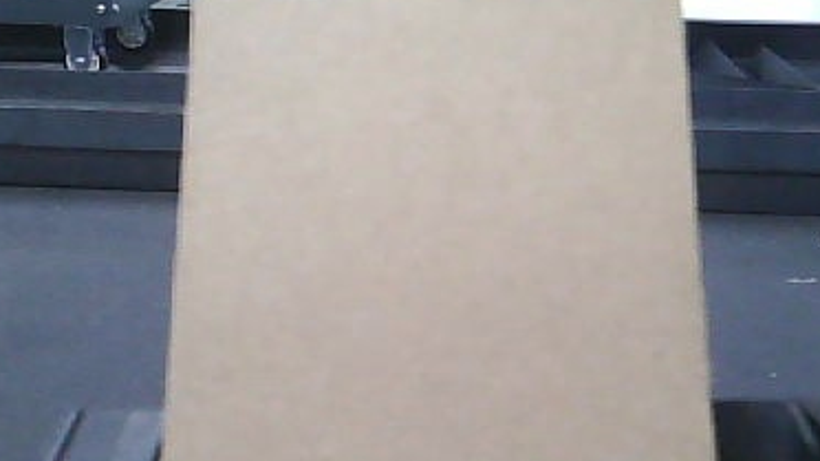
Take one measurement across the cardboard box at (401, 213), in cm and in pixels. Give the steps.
Actual span ≈ 4.5 cm
Edge pixels: (179, 213), (695, 213)
Apparent span = 695 − 179 = 516 px
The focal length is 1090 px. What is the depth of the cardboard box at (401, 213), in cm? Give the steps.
Depth = focal length × actual span / apparent span = 1090 × 4.5 / 516 = 9.5 cm
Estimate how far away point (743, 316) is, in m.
0.790
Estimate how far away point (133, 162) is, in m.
1.006
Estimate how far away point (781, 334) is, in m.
0.766
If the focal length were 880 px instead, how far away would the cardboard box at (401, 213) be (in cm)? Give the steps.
Depth = focal length × actual span / apparent span = 880 × 4.5 / 516 = 7.7 cm
